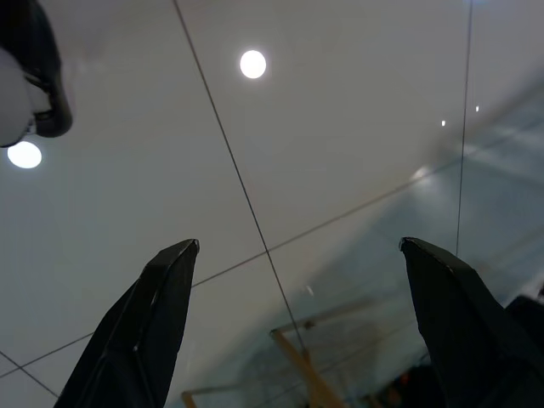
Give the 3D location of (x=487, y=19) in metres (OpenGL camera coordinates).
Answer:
(0.498, 0.415, -0.799)

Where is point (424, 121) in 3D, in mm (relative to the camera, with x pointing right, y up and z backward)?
(367, 187, -831)

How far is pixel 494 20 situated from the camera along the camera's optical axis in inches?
31.67

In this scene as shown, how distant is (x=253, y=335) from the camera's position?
906 mm

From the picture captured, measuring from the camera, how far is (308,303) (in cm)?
92.0

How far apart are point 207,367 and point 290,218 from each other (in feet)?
1.49

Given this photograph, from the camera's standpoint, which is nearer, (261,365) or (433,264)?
(433,264)

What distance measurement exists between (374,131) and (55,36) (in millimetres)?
631

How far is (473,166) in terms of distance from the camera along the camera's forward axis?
924mm

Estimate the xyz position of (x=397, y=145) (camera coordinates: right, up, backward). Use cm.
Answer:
(30.2, 12.8, -83.2)

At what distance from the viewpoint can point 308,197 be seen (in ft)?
2.63

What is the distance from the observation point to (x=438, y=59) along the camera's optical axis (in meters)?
0.78

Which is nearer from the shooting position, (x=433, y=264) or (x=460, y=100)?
(x=433, y=264)

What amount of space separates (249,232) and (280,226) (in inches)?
2.89

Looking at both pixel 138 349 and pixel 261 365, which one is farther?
pixel 261 365

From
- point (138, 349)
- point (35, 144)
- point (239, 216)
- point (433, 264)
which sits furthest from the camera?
point (239, 216)

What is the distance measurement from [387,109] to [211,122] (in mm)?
408

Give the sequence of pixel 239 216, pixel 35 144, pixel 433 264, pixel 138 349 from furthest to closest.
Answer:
pixel 239 216
pixel 35 144
pixel 433 264
pixel 138 349

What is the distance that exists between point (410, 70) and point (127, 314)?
2.770 feet

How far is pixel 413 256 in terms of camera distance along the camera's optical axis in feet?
0.35

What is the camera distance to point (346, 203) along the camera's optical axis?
839 mm

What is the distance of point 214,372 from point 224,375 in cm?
3.4

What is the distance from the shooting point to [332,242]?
86.7 cm
